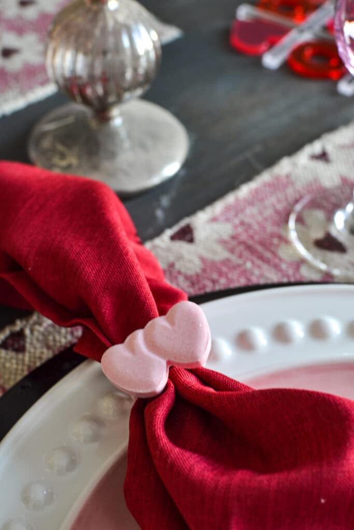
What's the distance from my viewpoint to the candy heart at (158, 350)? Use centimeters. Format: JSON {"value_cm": 37.0}
